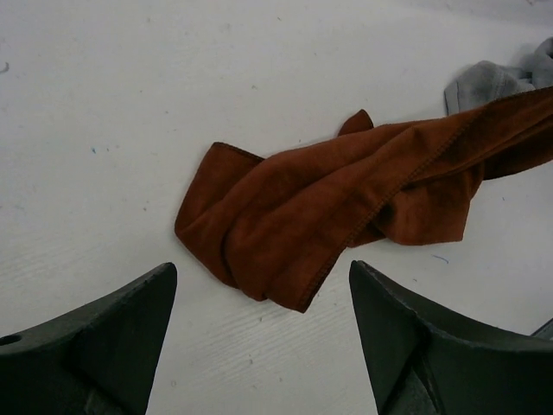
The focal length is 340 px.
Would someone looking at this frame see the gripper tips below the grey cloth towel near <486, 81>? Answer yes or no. Yes.
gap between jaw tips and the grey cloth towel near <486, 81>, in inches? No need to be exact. Roughly 16 inches.
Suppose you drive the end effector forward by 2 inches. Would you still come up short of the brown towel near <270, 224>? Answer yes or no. Yes.
